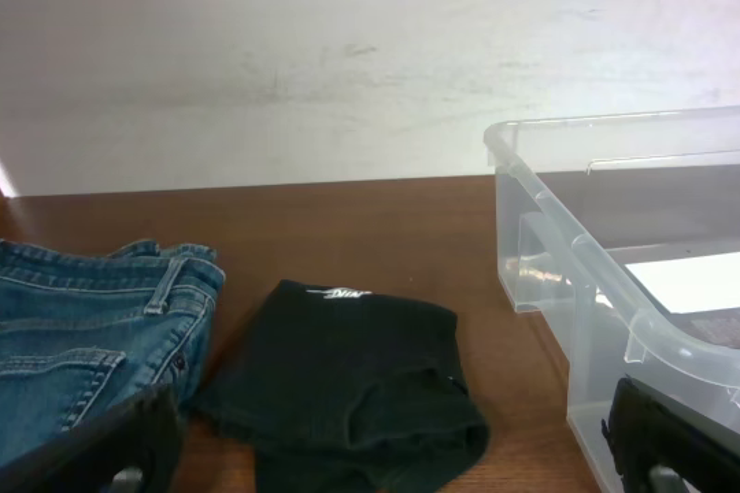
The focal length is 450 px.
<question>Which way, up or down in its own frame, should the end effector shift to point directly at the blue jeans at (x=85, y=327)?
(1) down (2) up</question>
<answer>1</answer>
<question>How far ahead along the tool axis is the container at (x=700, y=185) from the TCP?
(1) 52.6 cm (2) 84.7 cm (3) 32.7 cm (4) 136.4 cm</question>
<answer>3</answer>
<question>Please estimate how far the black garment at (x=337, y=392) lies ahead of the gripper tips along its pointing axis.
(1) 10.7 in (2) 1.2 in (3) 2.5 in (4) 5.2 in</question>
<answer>4</answer>
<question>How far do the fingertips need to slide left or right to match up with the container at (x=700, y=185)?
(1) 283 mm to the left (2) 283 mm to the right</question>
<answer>2</answer>
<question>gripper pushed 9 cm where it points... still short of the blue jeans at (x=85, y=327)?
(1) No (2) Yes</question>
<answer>2</answer>
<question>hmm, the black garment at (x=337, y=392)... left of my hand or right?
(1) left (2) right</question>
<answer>1</answer>
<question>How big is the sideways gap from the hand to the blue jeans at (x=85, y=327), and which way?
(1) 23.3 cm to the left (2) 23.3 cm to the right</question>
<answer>1</answer>
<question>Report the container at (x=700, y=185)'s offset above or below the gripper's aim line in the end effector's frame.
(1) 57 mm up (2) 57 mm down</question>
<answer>2</answer>
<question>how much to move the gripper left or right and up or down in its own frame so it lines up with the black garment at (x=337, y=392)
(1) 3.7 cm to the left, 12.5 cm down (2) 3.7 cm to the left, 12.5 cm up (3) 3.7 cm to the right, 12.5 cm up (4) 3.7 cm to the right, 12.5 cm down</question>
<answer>1</answer>
